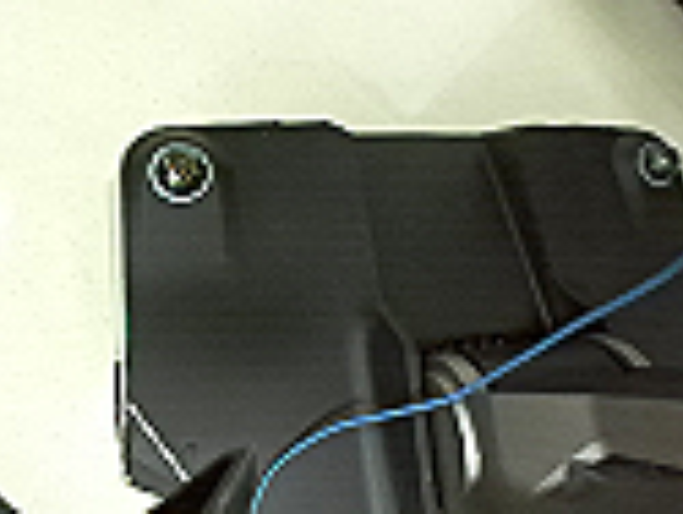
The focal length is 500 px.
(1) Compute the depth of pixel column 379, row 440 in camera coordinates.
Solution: I'd estimate 40.4 centimetres.
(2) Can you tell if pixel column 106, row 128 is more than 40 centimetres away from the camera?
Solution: yes
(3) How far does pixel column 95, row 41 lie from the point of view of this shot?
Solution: Pixel column 95, row 41 sits about 73.2 centimetres away.
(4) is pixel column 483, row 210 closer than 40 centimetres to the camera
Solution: no
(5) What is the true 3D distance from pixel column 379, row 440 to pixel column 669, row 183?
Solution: Around 47.4 centimetres.
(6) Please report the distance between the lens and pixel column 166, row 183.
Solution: Roughly 43.5 centimetres from the viewpoint.
